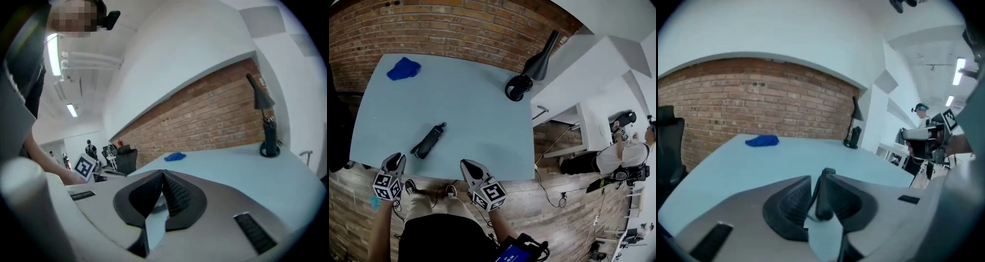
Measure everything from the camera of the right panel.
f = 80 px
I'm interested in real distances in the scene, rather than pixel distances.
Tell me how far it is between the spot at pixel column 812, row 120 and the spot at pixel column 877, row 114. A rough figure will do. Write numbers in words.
seventy-nine centimetres
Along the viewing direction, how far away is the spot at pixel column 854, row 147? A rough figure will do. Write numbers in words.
seventy-seven centimetres
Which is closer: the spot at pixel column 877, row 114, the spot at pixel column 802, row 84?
the spot at pixel column 802, row 84
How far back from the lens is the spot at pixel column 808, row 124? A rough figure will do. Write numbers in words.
eighty-one centimetres
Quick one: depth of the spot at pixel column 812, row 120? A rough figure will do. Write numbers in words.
eighty-two centimetres
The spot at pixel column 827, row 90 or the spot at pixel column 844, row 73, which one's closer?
the spot at pixel column 844, row 73
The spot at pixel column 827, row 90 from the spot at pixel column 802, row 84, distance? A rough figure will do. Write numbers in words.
twenty-six centimetres
